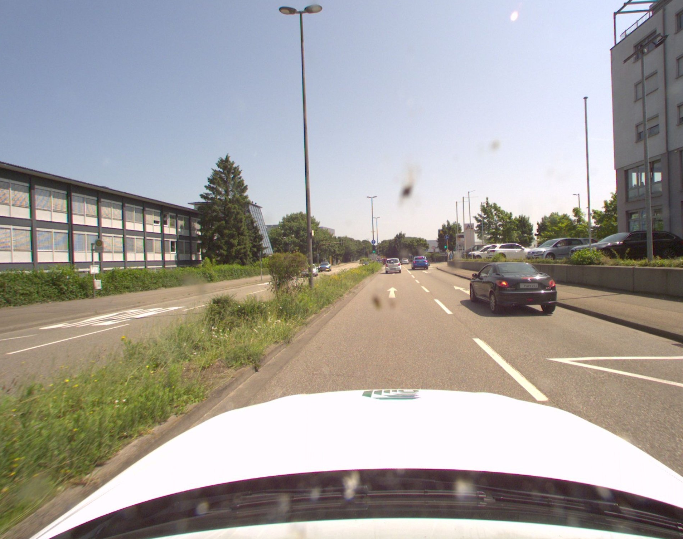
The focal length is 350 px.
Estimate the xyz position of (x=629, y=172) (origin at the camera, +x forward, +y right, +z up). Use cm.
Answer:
(2362, 2205, 728)

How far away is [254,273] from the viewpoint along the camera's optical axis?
145 ft

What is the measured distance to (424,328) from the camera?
7.44 meters

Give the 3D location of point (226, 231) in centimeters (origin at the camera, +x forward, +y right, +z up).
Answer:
(5061, -1553, 525)

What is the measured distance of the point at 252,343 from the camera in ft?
17.5

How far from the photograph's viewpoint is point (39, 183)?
32751mm

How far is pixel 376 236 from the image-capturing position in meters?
48.6

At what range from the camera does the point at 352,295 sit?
14829 millimetres

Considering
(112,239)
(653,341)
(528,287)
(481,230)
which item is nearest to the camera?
(653,341)

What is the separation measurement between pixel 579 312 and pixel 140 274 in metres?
25.1

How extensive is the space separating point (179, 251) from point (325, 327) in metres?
49.8

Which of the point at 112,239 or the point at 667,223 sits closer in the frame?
the point at 667,223

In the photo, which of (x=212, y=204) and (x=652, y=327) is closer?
(x=652, y=327)

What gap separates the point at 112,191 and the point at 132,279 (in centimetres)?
2044

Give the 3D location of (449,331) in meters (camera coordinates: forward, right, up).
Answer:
(6.98, 2.27, -1.27)

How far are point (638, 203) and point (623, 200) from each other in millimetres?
1455

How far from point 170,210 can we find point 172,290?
2944cm

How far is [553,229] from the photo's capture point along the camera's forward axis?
47.9 m

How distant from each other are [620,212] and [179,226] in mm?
52548

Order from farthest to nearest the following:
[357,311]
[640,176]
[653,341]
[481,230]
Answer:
[481,230] → [640,176] → [357,311] → [653,341]

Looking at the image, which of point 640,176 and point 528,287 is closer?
point 528,287

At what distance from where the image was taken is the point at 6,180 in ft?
99.5

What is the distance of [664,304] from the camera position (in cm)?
789
